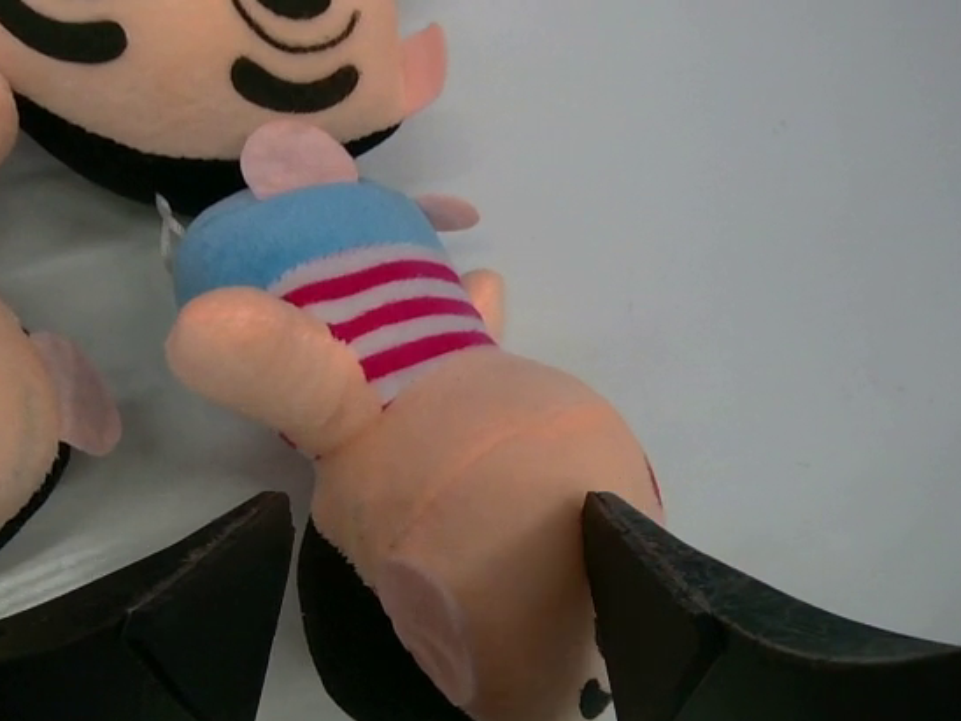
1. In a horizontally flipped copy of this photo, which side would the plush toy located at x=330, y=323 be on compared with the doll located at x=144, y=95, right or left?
Left
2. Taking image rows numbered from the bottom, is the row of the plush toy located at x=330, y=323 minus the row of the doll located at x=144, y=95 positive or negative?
Negative
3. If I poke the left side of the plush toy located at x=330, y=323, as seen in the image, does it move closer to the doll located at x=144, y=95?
No
